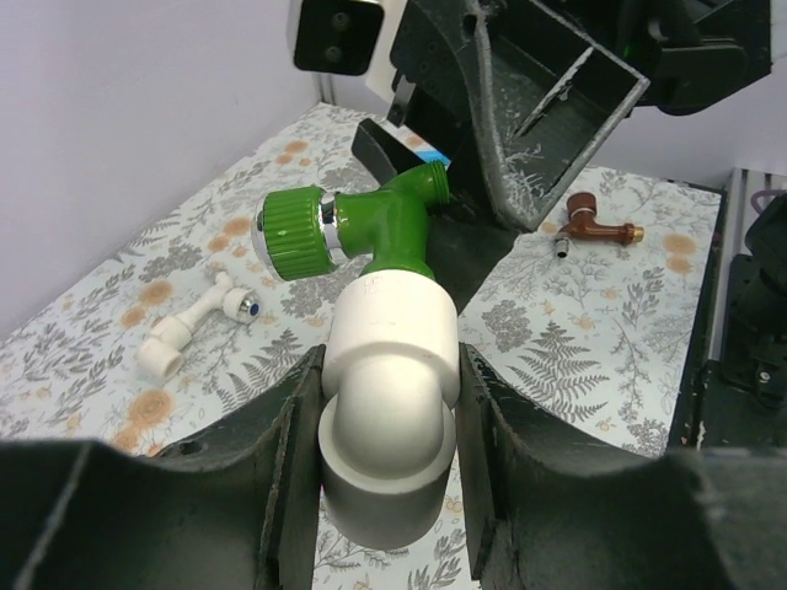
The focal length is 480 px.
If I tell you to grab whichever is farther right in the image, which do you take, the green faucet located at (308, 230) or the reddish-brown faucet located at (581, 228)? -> The reddish-brown faucet
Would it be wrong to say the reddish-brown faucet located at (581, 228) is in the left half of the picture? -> Yes
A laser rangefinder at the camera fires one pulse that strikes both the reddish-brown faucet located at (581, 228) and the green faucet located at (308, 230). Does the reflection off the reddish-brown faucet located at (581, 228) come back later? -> Yes
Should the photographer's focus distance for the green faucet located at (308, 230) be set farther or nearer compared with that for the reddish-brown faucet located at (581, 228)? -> Nearer
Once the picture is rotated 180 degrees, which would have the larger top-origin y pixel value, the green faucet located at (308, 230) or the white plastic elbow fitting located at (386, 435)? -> The green faucet
